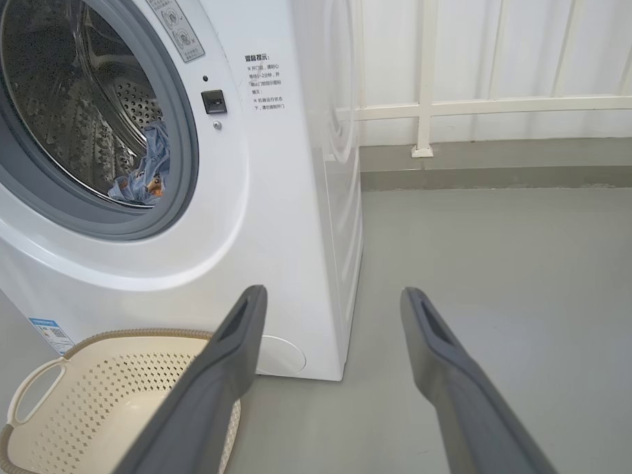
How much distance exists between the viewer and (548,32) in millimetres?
916

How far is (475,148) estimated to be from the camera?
3.745 ft

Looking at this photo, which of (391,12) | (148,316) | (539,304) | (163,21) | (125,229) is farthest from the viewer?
(391,12)

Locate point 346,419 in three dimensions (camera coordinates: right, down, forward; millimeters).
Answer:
(45, 270, 494)

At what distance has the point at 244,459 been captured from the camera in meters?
0.464

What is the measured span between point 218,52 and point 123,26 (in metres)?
0.088

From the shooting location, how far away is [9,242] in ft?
1.566

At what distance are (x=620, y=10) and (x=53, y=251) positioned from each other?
4.593 ft

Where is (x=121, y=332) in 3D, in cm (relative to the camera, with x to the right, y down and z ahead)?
(-30.2, 14.9, 52.4)

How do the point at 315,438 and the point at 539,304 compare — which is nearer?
the point at 315,438

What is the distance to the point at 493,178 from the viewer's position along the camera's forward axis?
1.049m

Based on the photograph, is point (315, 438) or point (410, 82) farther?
point (410, 82)

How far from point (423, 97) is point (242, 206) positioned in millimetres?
863

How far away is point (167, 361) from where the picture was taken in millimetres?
543

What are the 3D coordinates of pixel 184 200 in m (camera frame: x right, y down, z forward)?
(-0.156, -0.043, 0.404)

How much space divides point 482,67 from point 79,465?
130.2 cm

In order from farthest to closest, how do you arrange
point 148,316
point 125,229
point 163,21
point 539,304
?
1. point 539,304
2. point 148,316
3. point 125,229
4. point 163,21

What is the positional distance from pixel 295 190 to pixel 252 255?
0.109 meters

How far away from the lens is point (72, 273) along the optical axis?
1.625 ft

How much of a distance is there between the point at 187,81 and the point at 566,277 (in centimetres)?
77.3

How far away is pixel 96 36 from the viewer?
61.7cm

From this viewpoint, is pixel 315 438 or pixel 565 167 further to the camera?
pixel 565 167

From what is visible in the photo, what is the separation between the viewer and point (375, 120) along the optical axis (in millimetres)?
1133
